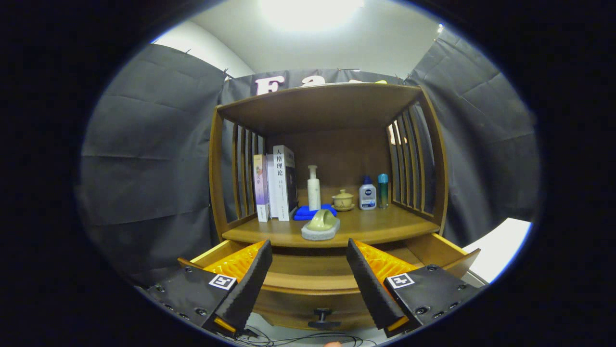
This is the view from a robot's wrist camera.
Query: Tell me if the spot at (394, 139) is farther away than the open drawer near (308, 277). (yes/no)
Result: Yes.
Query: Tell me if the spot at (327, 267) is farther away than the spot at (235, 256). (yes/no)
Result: Yes.
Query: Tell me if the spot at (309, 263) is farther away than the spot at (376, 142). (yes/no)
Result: No.
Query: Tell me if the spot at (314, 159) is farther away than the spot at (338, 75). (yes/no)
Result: No.
